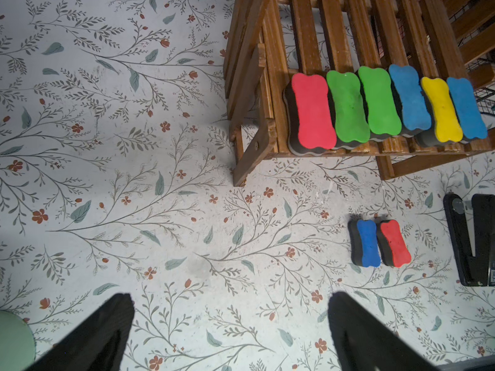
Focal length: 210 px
How close are the fingertips to the dark-blue eraser at (x=367, y=244), distance-wise? Tell me briefly. About 329 mm from the dark-blue eraser at (x=367, y=244).
